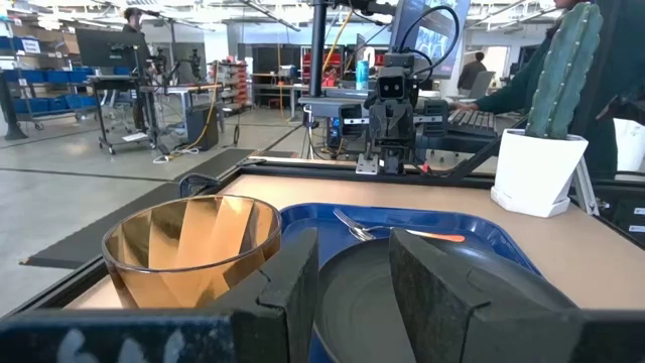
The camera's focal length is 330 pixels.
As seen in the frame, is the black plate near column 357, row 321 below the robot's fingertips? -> yes
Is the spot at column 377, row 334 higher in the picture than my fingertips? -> no
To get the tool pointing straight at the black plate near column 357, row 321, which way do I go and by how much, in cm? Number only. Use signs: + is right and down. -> +1.8, +16.5
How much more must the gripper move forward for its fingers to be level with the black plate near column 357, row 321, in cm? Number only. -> 14.2
